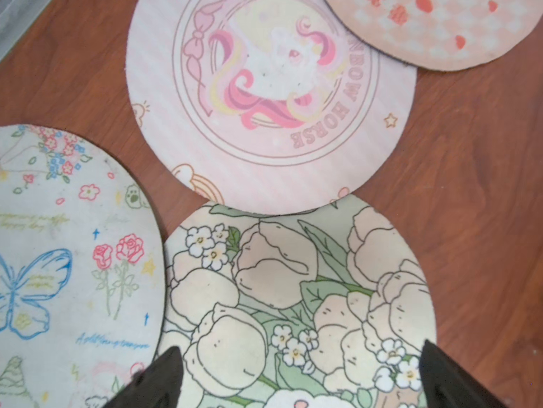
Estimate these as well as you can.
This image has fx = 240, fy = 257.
Cam view up-or-down from the tool axis for the unicorn coaster seen at (x=269, y=94): Up.
end-effector offset to the butterfly coaster seen at (x=50, y=273): Left 141 millimeters, up 0 millimeters, forward 44 millimeters.
measured fingertip distance to the tulip coaster seen at (x=299, y=311): 47 millimeters.
approach-axis distance from the gripper tips to the unicorn coaster seen at (x=269, y=94): 100 millimeters.
sideways alignment to the unicorn coaster seen at (x=269, y=94): Left 21 millimeters.
